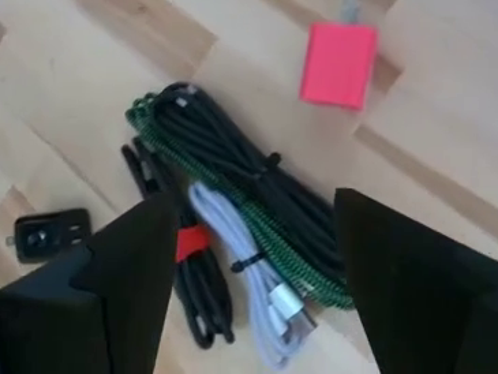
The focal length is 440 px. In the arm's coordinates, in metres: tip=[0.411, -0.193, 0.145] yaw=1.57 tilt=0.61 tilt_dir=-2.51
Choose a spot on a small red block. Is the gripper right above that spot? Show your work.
Small red block: pixel (341, 52)
Spot straight below the gripper: (343, 199)
Gap right in the image ~ 0.008 m
Gap up in the image ~ 0.072 m
Image right, in the arm's axes = (cos(yaw), sin(yaw)) = (cos(1.57), sin(1.57)) = (0.001, 1.000)
Image up, in the arm's axes = (-sin(yaw), cos(yaw)) = (-1.000, 0.001)
Move = gap right * image right + gap up * image up = 0.008 * (0.001, 1.000) + 0.072 * (-1.000, 0.001) = (-0.072, 0.008) m
Target = tip + move = (0.411, -0.193) + (-0.072, 0.008) = (0.339, -0.185) m
Length of the move = sqrt((-0.072)**2 + 0.008**2) = 0.072 m
Lined up (within 0.02 m)? 0.072 >= 0.02, so no
